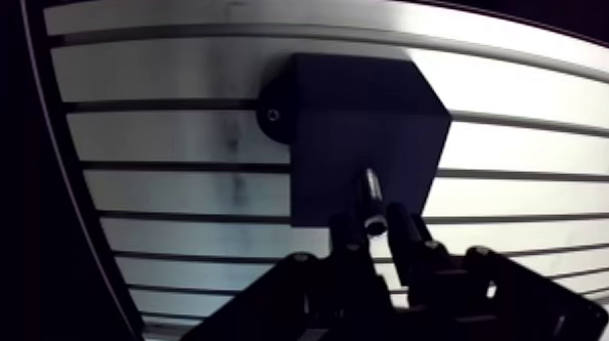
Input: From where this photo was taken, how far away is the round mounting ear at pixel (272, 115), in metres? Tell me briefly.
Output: The round mounting ear at pixel (272, 115) has a depth from the camera of 0.236 metres.
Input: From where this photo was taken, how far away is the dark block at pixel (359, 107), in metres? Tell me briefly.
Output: The dark block at pixel (359, 107) has a depth from the camera of 0.175 metres.
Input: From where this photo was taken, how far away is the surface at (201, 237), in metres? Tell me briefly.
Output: The surface at (201, 237) has a depth from the camera of 0.317 metres.
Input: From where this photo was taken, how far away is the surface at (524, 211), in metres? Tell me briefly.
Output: The surface at (524, 211) has a depth from the camera of 0.319 metres.
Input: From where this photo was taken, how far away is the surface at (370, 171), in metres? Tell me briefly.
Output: The surface at (370, 171) has a depth from the camera of 0.191 metres.
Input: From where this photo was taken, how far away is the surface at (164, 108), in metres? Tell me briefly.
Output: The surface at (164, 108) has a depth from the camera of 0.248 metres.
